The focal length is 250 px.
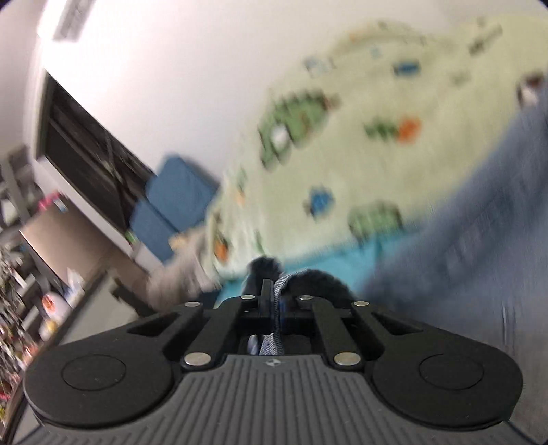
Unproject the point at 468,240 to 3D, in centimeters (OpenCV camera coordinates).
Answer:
(13.5, 1.2, 14.2)

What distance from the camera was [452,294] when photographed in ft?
0.481

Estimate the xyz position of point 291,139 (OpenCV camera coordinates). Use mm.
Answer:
(28, -152, 446)

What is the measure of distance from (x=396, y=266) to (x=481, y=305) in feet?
0.253

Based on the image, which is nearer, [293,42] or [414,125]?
[414,125]

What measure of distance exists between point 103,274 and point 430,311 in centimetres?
86.3

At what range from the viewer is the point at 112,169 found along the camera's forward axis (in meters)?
1.445

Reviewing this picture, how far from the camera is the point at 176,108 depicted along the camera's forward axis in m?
0.998

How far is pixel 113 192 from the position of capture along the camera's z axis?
61.54 inches

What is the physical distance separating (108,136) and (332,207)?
5.073 ft

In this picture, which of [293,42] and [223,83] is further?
[223,83]

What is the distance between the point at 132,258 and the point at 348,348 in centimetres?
210.4

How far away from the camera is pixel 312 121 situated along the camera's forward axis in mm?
418

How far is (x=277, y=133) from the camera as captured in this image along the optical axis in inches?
18.90

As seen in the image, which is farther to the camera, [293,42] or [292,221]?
[293,42]

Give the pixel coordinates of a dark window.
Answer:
[85, 154]

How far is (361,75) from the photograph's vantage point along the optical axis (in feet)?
1.264

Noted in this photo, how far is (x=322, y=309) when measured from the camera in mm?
85

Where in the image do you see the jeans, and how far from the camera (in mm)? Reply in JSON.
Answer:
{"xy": [479, 240], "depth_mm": 136}
